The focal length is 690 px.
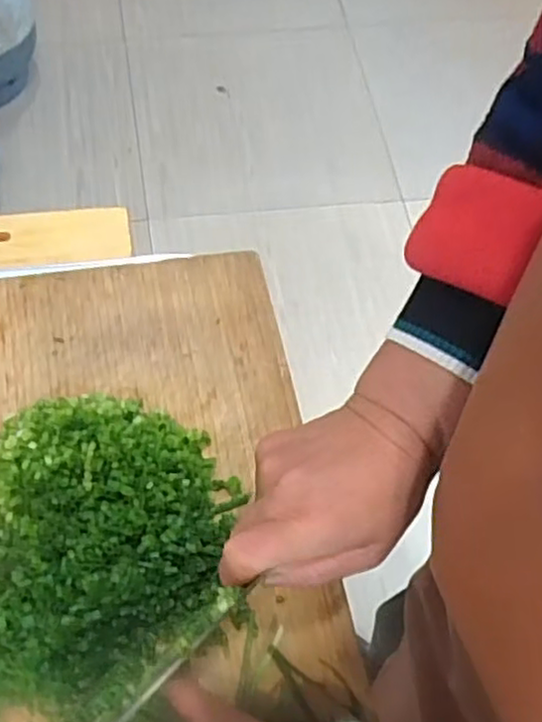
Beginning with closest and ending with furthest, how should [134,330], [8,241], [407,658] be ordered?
[134,330] → [407,658] → [8,241]

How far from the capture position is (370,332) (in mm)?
1493

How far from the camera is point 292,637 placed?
0.438 m

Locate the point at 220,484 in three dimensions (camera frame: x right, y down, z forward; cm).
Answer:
(-3.7, 9.1, 48.9)

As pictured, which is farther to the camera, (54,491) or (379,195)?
(379,195)

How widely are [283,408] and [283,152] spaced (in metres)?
1.324

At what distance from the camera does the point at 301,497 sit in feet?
1.104

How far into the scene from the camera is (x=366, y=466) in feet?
1.156

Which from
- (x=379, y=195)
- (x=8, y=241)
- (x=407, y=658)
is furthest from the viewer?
(x=379, y=195)

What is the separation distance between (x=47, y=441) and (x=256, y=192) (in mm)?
1276

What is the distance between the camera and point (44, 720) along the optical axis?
39.5cm

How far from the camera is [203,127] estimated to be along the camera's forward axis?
1755 millimetres

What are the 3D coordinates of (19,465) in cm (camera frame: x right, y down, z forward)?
(-17.8, 7.4, 46.2)

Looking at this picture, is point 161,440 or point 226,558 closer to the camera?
point 226,558

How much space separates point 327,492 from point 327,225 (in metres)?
1.357

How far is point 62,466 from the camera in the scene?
45.0cm

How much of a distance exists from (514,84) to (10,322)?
381 mm

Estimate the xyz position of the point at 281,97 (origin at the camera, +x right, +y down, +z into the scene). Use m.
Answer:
(0.016, -0.649, 1.840)

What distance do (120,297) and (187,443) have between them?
0.474 ft

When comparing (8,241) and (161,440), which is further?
(8,241)

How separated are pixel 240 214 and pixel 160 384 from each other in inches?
45.32

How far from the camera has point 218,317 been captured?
56.5cm

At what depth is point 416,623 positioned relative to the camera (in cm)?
70.3
